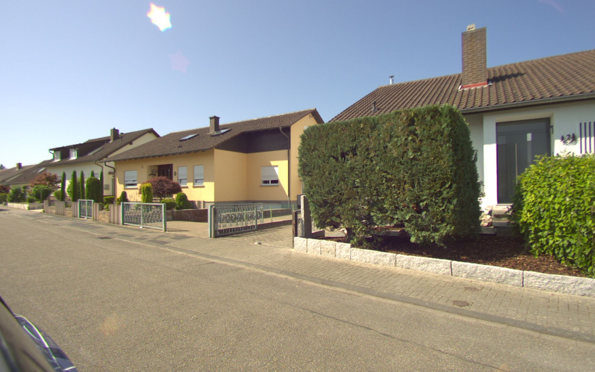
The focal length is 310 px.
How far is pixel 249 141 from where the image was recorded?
2192 centimetres

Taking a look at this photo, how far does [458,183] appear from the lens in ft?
17.7

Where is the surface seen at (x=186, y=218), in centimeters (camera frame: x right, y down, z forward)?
(-622, 174, 1754)

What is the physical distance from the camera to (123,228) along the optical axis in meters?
13.7

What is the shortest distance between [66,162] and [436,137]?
42.4 m

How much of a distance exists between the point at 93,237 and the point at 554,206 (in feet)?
42.7

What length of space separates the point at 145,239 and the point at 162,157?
13088mm

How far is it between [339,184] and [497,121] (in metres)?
5.77

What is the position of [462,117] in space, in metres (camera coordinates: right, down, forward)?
(3.18, -1.27, 6.10)

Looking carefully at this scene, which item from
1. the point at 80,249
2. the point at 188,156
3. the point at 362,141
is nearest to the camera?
the point at 362,141

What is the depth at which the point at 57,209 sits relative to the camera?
2146 cm

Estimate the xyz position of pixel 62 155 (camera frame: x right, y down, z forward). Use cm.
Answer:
(-2923, -367, 3856)

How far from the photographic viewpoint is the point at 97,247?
8883 millimetres

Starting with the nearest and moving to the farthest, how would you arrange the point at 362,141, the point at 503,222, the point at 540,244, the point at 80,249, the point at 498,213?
the point at 540,244 < the point at 362,141 < the point at 503,222 < the point at 498,213 < the point at 80,249

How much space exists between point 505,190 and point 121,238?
41.4ft

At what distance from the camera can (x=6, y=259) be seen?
7.00 meters

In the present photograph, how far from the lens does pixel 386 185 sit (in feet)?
20.2

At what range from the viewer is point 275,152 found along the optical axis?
68.2 feet

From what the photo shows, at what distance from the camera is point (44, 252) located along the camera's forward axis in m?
8.00

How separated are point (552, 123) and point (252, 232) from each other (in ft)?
32.3

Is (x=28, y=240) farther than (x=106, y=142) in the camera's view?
No

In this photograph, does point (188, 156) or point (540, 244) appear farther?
point (188, 156)

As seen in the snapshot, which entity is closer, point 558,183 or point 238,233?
point 558,183
